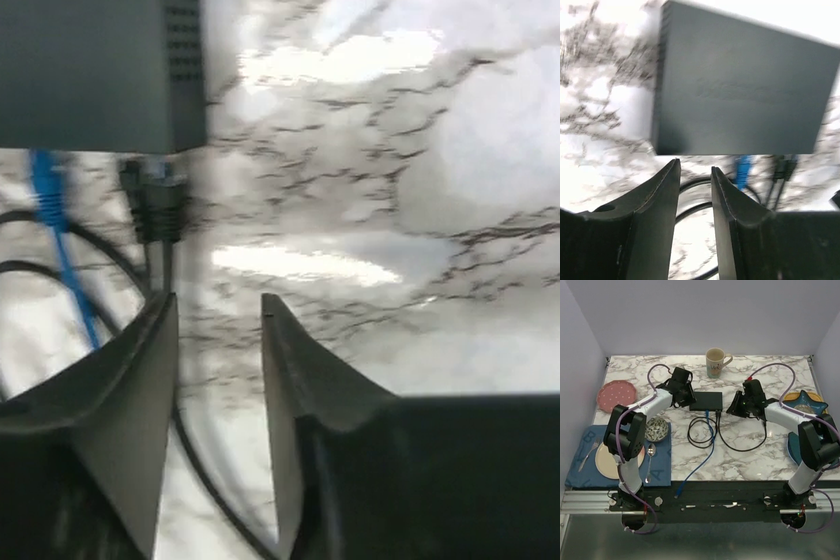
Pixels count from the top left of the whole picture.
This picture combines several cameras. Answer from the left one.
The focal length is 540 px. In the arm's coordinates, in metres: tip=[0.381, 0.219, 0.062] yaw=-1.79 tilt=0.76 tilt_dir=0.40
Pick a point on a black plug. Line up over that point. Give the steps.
Black plug: pixel (157, 199)
Going straight down, the gripper lands at: (288, 257)
Error right in the image: about -0.043 m
Error up in the image: about 0.020 m
Image right, in the arm's axes = (cos(yaw), sin(yaw)) = (cos(-1.79), sin(-1.79)) = (-0.217, -0.976)
Image up, in the arm's axes = (-sin(yaw), cos(yaw)) = (0.976, -0.217)
Move = error right * image right + error up * image up = -0.043 * (-0.217, -0.976) + 0.020 * (0.976, -0.217) = (0.029, 0.038) m
Goal = tip + move = (0.381, 0.219) + (0.029, 0.038) = (0.410, 0.257) m
Distance to move = sqrt(0.029^2 + 0.038^2) = 0.048 m
Already lined up (within 0.02 m)? 0.048 >= 0.02, so no
